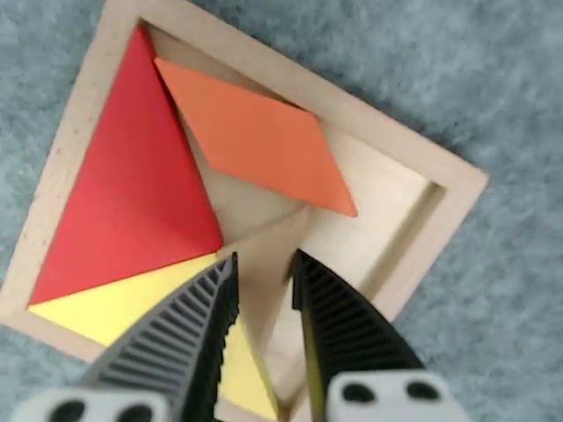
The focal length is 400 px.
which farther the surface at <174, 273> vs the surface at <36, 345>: surface at <36, 345>
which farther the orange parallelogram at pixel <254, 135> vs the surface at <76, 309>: surface at <76, 309>
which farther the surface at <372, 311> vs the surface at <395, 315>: surface at <395, 315>
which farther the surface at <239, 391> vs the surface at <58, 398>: surface at <239, 391>
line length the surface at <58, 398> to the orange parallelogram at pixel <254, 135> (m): 0.07
